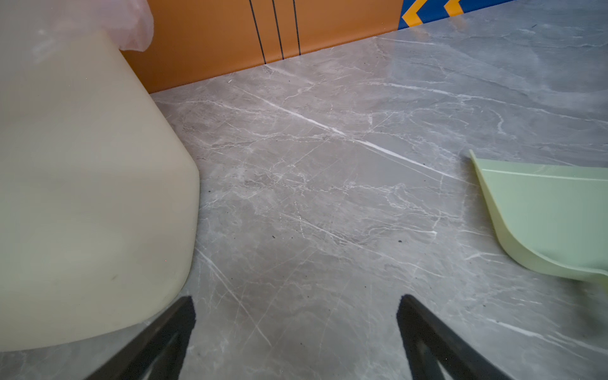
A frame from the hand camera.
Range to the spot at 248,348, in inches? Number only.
6.7
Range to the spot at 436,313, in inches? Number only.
6.5
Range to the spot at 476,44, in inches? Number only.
13.3
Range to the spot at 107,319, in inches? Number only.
5.9
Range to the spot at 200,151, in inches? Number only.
11.9
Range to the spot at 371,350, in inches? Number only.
6.2
